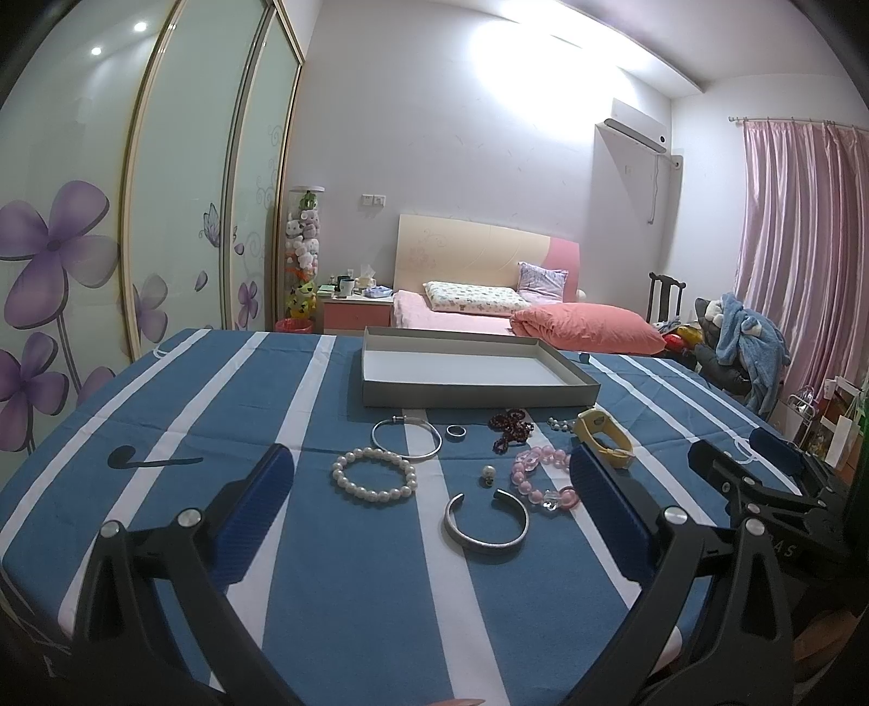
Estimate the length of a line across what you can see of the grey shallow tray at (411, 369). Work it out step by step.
Real size ≈ 34.9 cm
Edges: (361, 366), (591, 377)
Apparent size = √((591 - 361)² + (377 - 366)²) = 230 px
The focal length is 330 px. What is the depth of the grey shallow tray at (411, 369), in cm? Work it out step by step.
Distance from the camera = focal length · real size / apparent size = 330 · 34.9 / 230 = 50.1 cm
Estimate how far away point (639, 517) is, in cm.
6.6
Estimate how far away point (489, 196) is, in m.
2.315
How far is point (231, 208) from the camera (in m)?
1.276
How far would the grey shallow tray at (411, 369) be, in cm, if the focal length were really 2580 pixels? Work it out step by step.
Distance from the camera = focal length · real size / apparent size = 2580 · 34.9 / 230 = 391.5 cm
